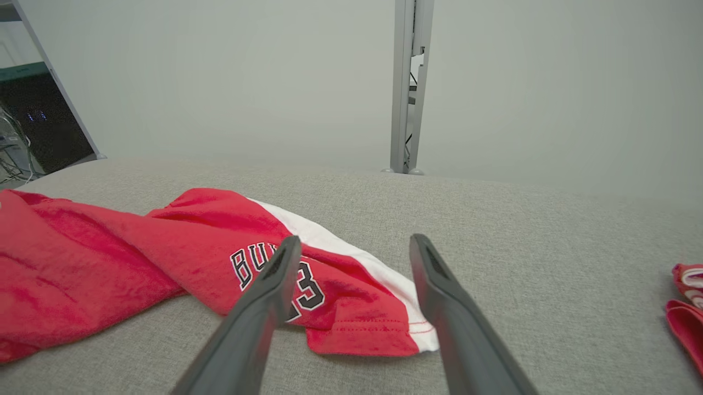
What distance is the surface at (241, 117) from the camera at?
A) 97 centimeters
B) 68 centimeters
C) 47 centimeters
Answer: B) 68 centimeters
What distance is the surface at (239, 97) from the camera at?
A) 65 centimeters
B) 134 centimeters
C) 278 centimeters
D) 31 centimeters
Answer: A) 65 centimeters
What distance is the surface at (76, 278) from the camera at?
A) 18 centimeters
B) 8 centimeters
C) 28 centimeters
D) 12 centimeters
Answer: A) 18 centimeters
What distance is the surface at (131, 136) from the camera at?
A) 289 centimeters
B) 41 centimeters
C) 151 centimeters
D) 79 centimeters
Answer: D) 79 centimeters
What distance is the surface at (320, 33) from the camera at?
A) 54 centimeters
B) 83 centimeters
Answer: A) 54 centimeters
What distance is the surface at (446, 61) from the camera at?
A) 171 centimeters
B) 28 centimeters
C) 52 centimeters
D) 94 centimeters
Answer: C) 52 centimeters
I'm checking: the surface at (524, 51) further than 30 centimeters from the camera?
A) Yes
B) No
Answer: A) Yes
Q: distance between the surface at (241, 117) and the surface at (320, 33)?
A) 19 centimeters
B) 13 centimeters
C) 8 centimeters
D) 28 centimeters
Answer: D) 28 centimeters
